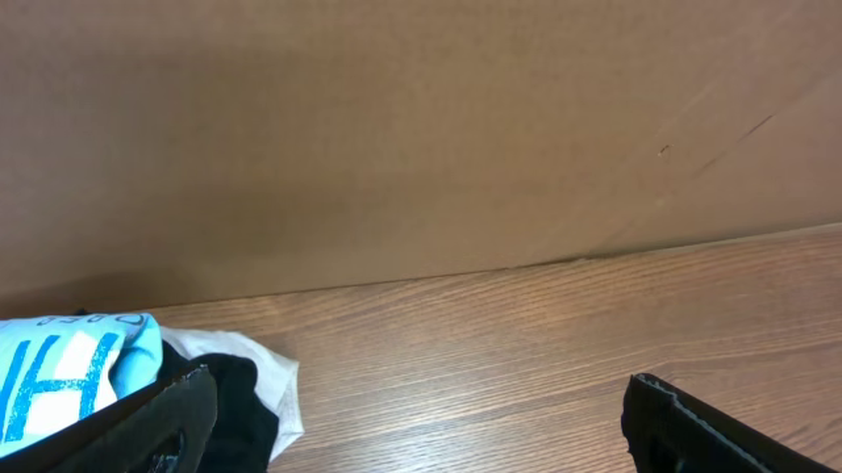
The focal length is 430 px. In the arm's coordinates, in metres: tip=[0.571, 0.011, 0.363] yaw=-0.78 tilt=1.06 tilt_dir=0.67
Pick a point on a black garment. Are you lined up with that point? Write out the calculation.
Black garment: pixel (238, 448)
Where the gripper would land if lowered vertically: below the image
Error right in the image ≈ -0.079 m
Error up in the image ≈ 0.019 m
Image right, in the arm's axes = (cos(yaw), sin(yaw)) = (cos(-0.78), sin(-0.78)) = (0.711, -0.703)
Image up, in the arm's axes = (-sin(yaw), cos(yaw)) = (0.703, 0.711)
Move = error right * image right + error up * image up = -0.079 * (0.711, -0.703) + 0.019 * (0.703, 0.711) = (-0.043, 0.069) m
Target = tip + move = (0.571, 0.011) + (-0.043, 0.069) = (0.528, 0.080) m
Distance to move = sqrt((-0.043)^2 + 0.069^2) = 0.081 m
Lined up (within 0.02 m)? 0.081 >= 0.02, so no
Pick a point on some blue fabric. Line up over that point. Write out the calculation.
Blue fabric: pixel (76, 360)
Where the gripper would land if lowered vertically: below the image
Error right in the image ≈ -0.157 m
Error up in the image ≈ 0.048 m
Image right, in the arm's axes = (cos(yaw), sin(yaw)) = (cos(-0.78), sin(-0.78)) = (0.711, -0.703)
Image up, in the arm's axes = (-sin(yaw), cos(yaw)) = (0.703, 0.711)
Move = error right * image right + error up * image up = -0.157 * (0.711, -0.703) + 0.048 * (0.703, 0.711) = (-0.078, 0.144) m
Target = tip + move = (0.571, 0.011) + (-0.078, 0.144) = (0.493, 0.155) m
Distance to move = sqrt((-0.078)^2 + 0.144^2) = 0.164 m
Already lined up (within 0.02 m)? 0.164 >= 0.02, so no
